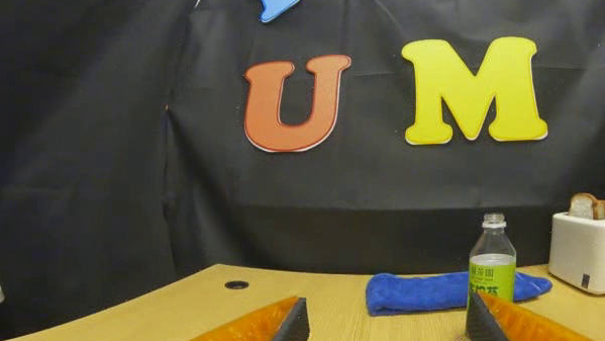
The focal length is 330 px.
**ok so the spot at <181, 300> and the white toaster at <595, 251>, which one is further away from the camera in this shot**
spot at <181, 300>

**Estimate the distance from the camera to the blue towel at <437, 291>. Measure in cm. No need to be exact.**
51

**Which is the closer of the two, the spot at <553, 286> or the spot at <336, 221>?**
spot at <553, 286>

